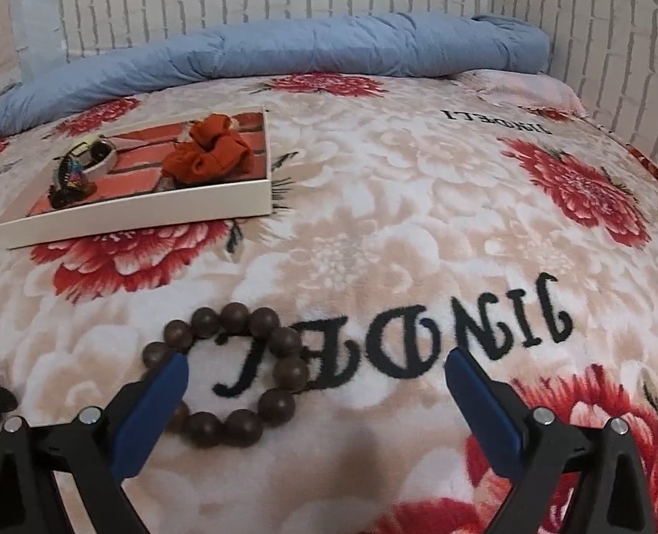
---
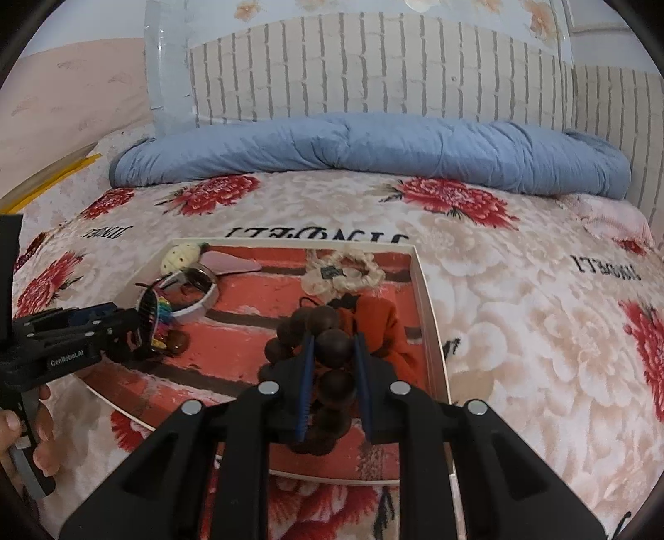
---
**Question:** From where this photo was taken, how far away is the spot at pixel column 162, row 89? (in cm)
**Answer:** 84.5

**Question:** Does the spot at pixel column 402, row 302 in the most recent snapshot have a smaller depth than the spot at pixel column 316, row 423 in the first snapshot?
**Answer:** nope

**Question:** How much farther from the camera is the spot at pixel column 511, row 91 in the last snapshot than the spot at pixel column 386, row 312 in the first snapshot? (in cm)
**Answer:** 47.4

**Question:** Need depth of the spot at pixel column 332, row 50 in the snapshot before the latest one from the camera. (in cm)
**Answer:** 67.3

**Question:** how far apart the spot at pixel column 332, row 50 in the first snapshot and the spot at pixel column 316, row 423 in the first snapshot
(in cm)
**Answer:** 82.4

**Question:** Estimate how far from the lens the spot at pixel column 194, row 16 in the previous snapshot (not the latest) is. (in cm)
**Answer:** 83.5

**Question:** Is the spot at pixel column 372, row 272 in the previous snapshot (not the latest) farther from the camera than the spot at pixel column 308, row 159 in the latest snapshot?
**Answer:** nope

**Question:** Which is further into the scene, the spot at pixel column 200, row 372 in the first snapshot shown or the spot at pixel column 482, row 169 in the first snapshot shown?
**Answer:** spot at pixel column 482, row 169 in the first snapshot shown

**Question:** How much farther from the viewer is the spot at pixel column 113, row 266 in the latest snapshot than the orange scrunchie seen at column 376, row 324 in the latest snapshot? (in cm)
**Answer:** 16.6

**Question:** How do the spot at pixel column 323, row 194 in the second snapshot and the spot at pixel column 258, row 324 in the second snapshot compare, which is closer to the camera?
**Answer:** spot at pixel column 258, row 324 in the second snapshot

